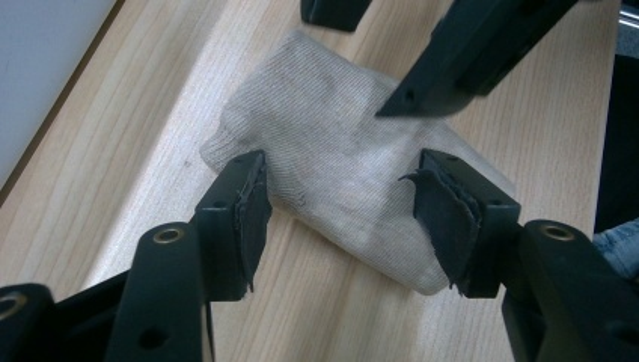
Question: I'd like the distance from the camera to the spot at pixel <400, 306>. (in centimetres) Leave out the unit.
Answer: 11.8

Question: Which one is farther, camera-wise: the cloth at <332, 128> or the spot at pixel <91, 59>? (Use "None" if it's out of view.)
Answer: spot at pixel <91, 59>

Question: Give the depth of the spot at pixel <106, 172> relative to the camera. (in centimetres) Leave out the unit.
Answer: 13.0

